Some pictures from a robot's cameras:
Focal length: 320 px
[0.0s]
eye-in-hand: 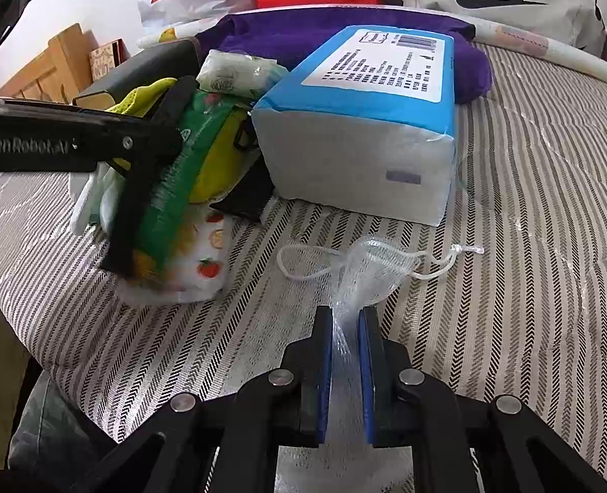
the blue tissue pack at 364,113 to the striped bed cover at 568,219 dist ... 5.5 inches.
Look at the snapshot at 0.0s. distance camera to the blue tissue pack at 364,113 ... 4.5 inches.
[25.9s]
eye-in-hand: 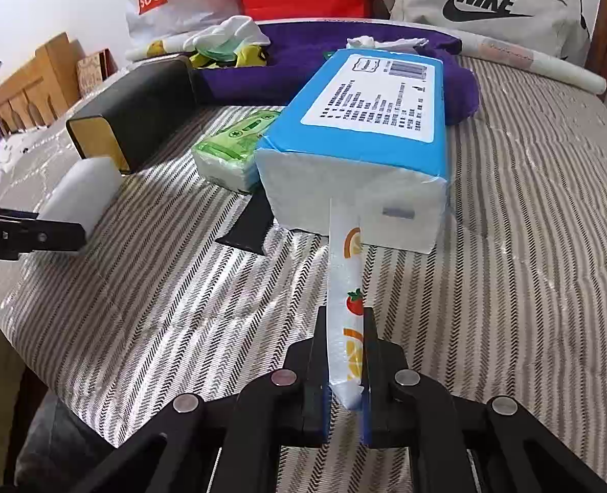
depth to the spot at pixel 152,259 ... 7.2 inches.
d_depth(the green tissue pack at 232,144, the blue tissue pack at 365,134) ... 2.4 inches.
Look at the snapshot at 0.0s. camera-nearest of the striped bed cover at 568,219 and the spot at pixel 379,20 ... The striped bed cover at 568,219.
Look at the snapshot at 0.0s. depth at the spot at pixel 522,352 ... 4.1 inches.
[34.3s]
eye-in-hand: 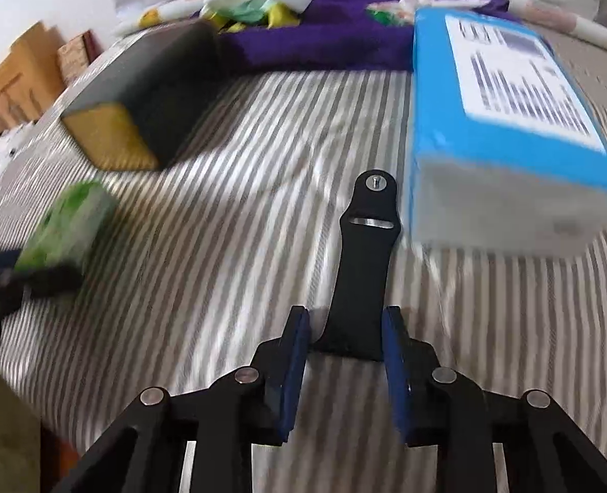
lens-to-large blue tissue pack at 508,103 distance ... 3.6 inches.
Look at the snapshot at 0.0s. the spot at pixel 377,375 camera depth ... 3.2 inches.
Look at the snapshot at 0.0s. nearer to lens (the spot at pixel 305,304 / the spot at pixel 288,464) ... The spot at pixel 288,464.
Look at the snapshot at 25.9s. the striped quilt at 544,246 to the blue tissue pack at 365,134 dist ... 5.2 inches.
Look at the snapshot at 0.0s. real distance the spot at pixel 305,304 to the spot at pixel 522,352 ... 3.8 inches.
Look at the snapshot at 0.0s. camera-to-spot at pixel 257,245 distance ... 6.2 inches.
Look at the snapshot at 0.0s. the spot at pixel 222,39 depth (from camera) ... 15.0 inches.
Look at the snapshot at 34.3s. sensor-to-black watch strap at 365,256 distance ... 5.3 inches.
